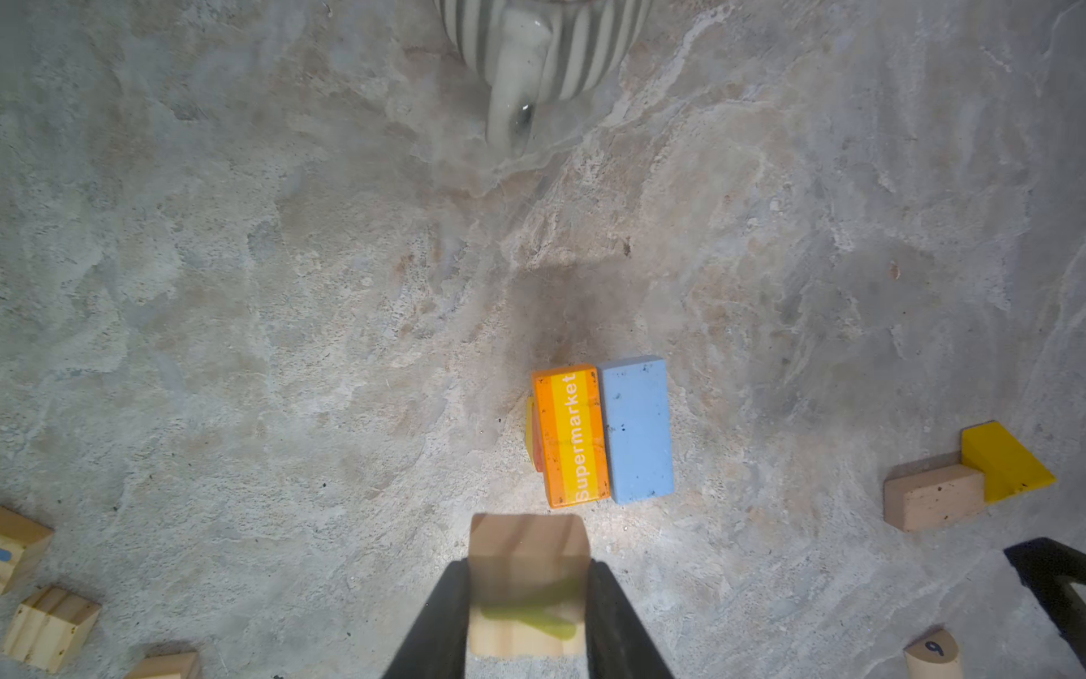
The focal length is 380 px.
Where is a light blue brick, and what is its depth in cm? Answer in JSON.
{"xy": [631, 378], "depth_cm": 16.9}
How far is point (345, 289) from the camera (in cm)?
20.7
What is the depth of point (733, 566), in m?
0.260
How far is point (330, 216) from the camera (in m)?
0.201
